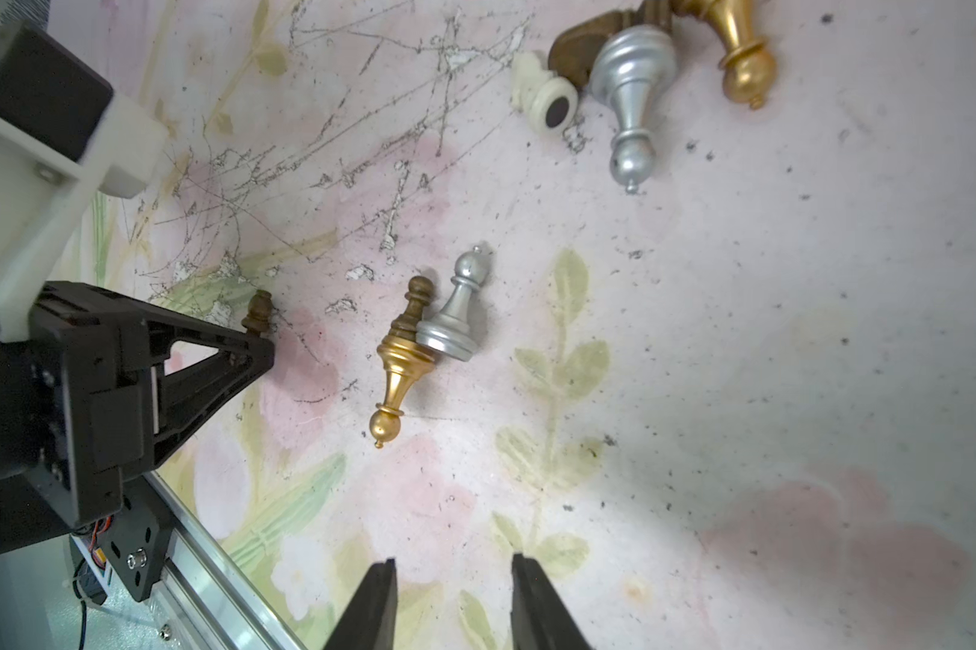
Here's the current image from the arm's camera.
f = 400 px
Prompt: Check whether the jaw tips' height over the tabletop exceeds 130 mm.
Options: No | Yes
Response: No

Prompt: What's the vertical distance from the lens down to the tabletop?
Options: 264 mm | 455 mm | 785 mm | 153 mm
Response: 153 mm

